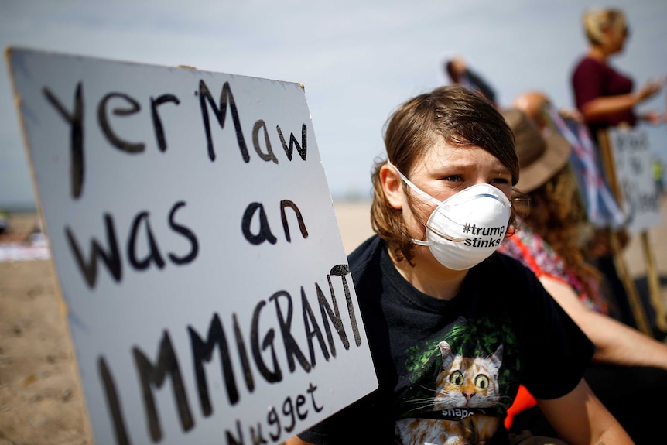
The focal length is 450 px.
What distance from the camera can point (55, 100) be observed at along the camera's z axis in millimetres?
836

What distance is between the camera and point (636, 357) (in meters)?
1.93

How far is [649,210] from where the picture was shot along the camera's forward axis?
4559mm

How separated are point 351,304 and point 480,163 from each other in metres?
0.58

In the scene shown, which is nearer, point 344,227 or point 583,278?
point 583,278

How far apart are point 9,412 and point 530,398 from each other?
3.18m

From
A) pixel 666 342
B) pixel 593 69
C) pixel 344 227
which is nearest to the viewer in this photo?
pixel 666 342

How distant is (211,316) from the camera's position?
0.97 meters

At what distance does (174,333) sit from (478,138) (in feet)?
3.32

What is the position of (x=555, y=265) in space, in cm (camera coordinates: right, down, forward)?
(107, 21, 216)

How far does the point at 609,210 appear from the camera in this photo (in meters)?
3.98

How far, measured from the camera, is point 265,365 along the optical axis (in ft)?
3.38

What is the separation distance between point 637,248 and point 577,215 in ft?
26.8

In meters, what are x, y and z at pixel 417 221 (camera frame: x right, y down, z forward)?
(0.27, 0.00, 1.44)

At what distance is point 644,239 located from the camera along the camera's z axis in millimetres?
4711

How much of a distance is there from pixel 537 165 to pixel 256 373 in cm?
214

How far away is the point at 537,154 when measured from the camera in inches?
101

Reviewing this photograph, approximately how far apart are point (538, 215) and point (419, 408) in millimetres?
1566

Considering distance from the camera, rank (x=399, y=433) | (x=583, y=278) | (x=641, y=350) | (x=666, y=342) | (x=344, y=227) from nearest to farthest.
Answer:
(x=399, y=433) → (x=641, y=350) → (x=583, y=278) → (x=666, y=342) → (x=344, y=227)

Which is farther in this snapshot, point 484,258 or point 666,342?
point 666,342

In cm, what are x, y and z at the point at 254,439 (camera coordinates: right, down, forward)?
(-18, 49, 100)

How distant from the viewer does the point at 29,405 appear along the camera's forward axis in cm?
305

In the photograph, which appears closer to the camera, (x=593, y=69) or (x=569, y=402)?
(x=569, y=402)
